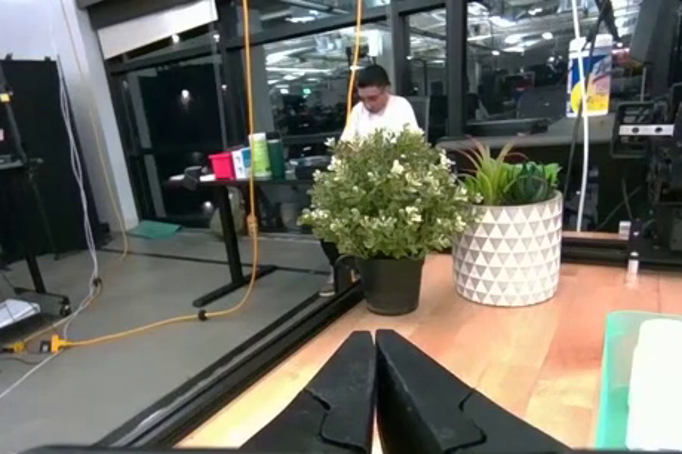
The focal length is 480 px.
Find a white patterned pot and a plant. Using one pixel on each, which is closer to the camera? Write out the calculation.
White patterned pot: pixel (506, 251), depth ~ 56.5 cm
Plant: pixel (387, 209), depth ~ 51.0 cm
Compare the depths: 51.0 < 56.5
Answer: plant
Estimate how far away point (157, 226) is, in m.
5.105
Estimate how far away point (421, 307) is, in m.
0.615
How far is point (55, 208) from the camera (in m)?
4.216
